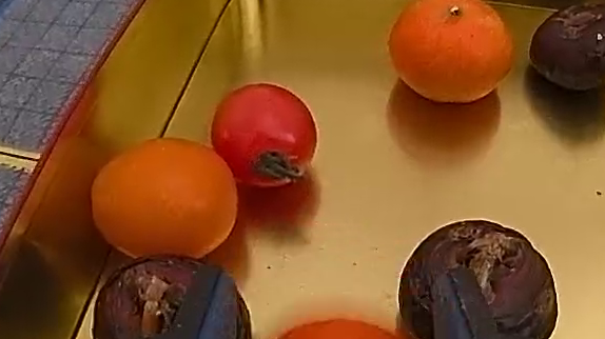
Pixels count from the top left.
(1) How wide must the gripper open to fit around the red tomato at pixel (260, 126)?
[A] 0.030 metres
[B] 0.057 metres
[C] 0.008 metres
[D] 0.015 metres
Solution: [A]
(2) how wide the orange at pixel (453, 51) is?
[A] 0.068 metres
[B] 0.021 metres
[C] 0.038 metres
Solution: [C]
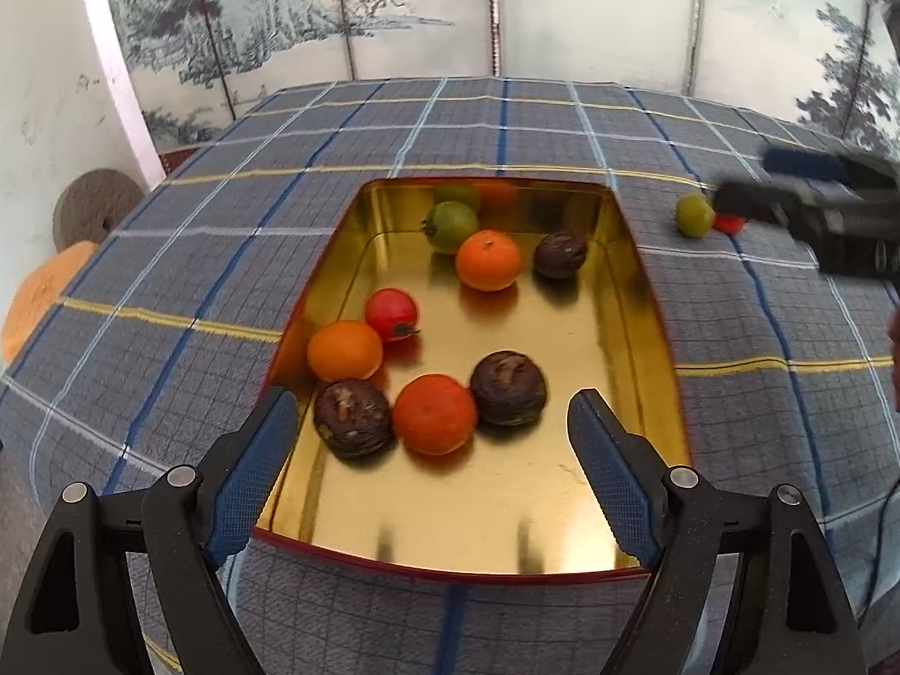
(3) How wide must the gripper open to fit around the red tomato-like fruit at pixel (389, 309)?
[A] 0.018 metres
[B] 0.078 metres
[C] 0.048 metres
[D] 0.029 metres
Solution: [D]
